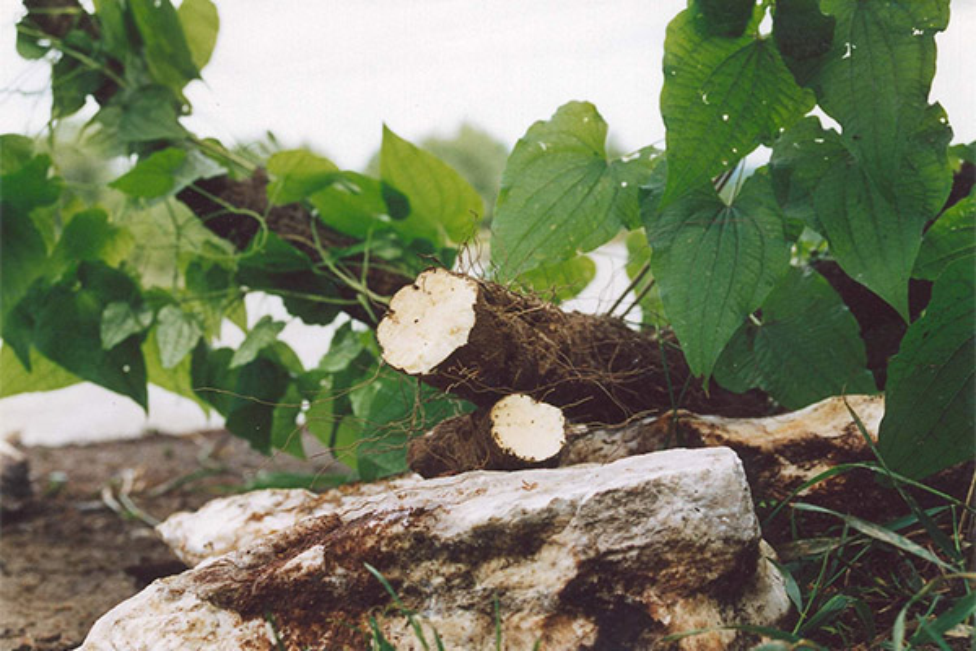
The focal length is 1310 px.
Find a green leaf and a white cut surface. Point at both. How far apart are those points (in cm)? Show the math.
Green leaf: at (934, 381), depth ≈ 56.7 cm
White cut surface: at (428, 321), depth ≈ 55.6 cm
Gap in the image plane ≈ 22.0 cm
Depth gap = 56.7 − 55.6 = 1.1 cm
Distance = √(gap in the image plane² + depth gap²) = √(22.0² + 1.1²) = 22.0 cm
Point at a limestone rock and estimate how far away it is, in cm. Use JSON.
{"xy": [762, 448], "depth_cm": 60.6}
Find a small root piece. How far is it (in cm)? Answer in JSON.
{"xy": [492, 440], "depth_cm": 58.4}
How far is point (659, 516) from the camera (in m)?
0.501
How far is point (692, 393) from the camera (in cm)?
67.2
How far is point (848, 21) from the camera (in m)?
0.547
